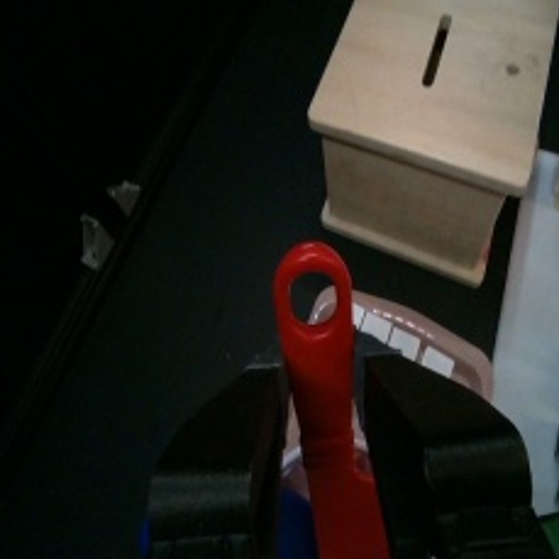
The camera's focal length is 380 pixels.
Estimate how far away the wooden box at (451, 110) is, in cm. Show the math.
Actual size ≈ 13.9 cm
Edges: (330, 63), (535, 143)
Size in pixels = sqrt((535 - 330)^2 + (143 - 63)^2) = 220 px
Depth = focal length * actual size / size in pixels = 380 * 13.9 / 220 = 24.0 cm
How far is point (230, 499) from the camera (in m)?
0.070
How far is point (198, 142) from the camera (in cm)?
39.8
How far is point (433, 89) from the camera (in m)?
0.254
